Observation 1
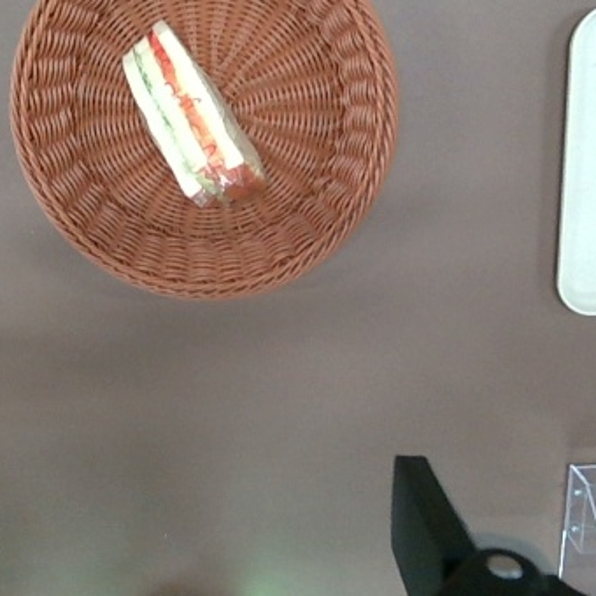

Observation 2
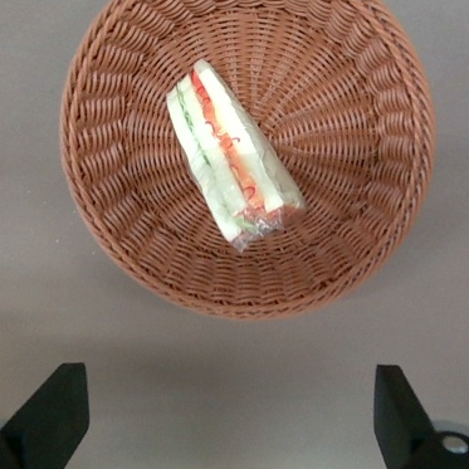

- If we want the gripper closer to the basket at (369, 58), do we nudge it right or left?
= right
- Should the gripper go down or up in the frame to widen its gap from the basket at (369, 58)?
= down
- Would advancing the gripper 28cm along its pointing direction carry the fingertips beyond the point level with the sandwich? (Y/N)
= Y
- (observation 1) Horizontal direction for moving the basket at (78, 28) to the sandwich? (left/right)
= right
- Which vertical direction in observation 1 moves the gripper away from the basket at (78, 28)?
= down
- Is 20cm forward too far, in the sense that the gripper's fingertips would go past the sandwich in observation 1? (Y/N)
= N
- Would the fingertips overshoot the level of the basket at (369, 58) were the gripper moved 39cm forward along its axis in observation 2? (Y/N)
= Y
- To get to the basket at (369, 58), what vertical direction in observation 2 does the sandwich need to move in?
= up
